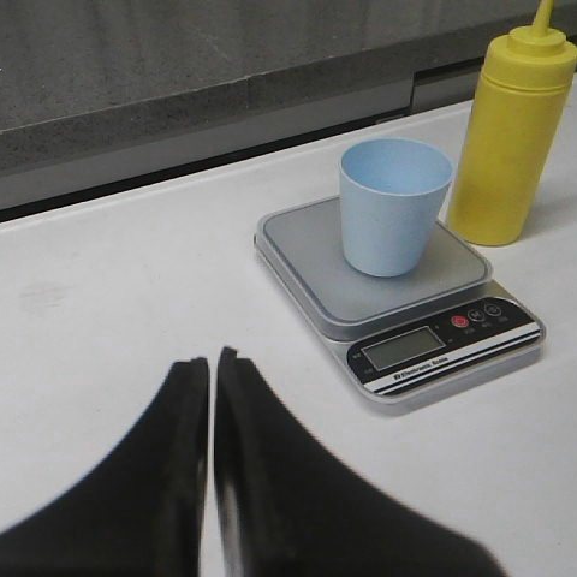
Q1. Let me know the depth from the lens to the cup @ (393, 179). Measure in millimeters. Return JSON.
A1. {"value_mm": 447}

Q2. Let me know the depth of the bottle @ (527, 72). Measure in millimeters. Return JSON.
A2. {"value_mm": 414}

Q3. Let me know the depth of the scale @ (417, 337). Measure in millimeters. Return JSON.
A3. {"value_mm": 421}

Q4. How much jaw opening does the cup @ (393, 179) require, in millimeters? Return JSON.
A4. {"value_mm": 65}

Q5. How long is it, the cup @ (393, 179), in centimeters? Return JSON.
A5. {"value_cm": 10.0}

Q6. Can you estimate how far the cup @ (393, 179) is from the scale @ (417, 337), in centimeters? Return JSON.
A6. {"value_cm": 11.9}

